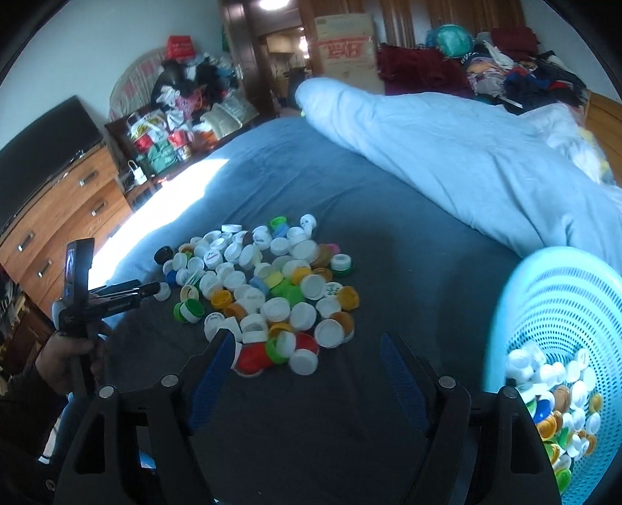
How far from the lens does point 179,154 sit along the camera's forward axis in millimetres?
1329

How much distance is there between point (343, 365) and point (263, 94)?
2.857m

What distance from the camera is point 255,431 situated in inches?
7.39

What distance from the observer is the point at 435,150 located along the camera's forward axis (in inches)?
20.71

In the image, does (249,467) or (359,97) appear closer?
(249,467)

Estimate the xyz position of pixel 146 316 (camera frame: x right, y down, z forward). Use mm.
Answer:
(-262, 97, 306)

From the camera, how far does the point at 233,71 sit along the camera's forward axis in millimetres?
1648

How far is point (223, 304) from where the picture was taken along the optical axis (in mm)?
298

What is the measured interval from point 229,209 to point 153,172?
1.168 metres

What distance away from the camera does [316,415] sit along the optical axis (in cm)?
19.7

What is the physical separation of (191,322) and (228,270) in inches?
3.74

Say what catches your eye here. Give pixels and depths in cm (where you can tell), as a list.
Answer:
- light blue basket (564, 311)
- rolled pale blue quilt (467, 148): 49.9 cm
- wooden dresser (57, 218)
- dark screen (38, 148)

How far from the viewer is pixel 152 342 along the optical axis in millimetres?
269

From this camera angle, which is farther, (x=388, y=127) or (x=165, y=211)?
(x=388, y=127)

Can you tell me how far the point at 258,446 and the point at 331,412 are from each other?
0.273ft

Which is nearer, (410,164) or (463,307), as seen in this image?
(463,307)

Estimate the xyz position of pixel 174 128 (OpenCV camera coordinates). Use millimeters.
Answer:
(-928, -876, 1302)

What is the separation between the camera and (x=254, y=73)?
1938mm
